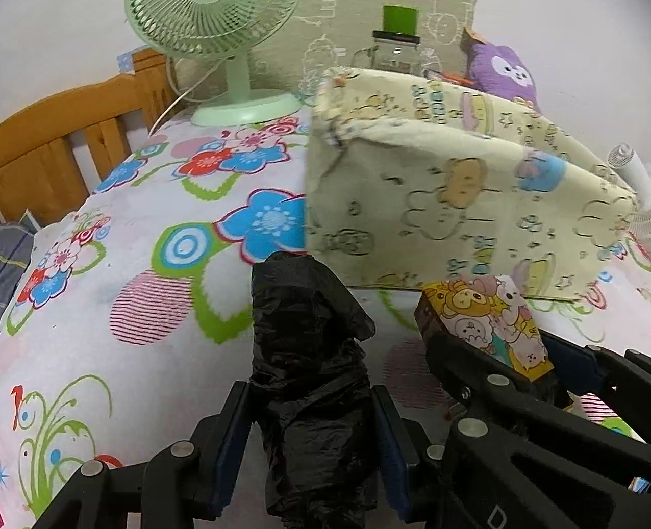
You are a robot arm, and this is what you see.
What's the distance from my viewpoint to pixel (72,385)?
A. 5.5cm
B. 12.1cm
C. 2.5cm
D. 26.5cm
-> B
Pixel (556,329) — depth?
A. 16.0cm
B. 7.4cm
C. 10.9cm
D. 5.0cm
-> A
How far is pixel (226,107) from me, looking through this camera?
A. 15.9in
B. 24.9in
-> A
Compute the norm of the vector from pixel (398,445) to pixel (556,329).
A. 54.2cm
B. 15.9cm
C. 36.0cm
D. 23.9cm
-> B
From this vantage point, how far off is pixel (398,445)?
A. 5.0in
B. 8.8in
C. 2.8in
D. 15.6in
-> C
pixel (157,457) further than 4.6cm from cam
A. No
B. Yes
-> B
